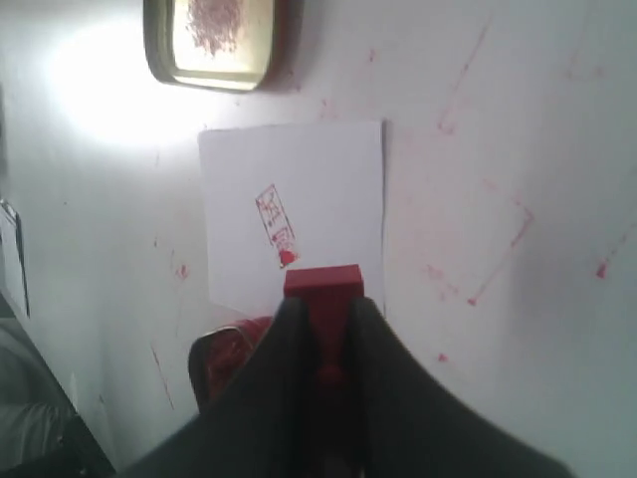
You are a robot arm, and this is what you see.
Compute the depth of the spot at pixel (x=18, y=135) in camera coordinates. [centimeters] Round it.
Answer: Approx. 59 centimeters.
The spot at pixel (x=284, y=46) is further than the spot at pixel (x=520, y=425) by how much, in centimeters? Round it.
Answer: Approx. 7 centimeters.
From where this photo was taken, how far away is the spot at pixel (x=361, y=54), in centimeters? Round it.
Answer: Approx. 18 centimeters.
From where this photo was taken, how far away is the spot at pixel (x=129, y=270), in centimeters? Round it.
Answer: Approx. 38 centimeters.
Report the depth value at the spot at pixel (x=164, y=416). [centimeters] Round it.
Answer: Approx. 35 centimeters.
